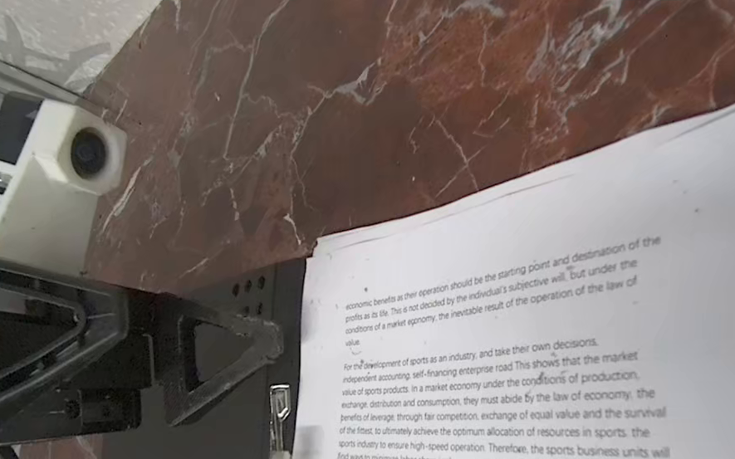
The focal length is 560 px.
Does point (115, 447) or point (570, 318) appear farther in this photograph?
point (115, 447)

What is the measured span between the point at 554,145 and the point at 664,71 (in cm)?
4.3

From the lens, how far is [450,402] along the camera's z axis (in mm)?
214

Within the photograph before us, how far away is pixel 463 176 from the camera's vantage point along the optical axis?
0.249 meters

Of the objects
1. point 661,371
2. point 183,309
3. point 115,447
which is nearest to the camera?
point 661,371

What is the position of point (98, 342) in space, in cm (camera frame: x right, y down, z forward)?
(-8.6, 3.5, 18.5)

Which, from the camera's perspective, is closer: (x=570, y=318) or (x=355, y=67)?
(x=570, y=318)

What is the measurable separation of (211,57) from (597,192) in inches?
14.61

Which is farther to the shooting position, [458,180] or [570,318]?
[458,180]

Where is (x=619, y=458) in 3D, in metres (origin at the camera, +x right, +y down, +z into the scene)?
(0.079, 0.067, 0.161)

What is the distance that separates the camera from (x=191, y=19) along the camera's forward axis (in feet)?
1.781

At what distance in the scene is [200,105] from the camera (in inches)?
18.97

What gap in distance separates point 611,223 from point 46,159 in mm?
232

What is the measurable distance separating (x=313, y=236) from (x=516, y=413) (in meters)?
0.163

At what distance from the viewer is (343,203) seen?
1.007 ft

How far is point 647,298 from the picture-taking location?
0.564 ft

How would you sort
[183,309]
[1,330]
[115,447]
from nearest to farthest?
[1,330], [183,309], [115,447]

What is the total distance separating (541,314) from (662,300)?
0.137ft

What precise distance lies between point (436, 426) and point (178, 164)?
0.346 m

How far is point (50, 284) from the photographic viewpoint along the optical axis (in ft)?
0.641

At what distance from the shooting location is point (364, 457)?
23.9 cm

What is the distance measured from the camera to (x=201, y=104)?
19.01 inches

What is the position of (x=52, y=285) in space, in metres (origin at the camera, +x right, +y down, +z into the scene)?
(-0.104, 0.019, 0.195)
